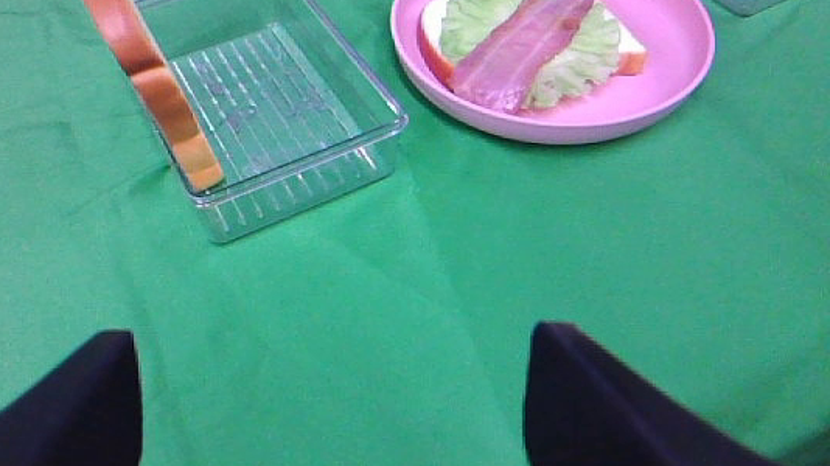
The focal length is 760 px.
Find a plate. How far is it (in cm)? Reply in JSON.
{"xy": [652, 2], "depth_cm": 54.9}
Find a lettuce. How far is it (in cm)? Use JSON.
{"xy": [586, 64], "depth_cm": 49.3}
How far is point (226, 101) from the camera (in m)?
0.52
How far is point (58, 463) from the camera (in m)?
0.09
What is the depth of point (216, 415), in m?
0.38
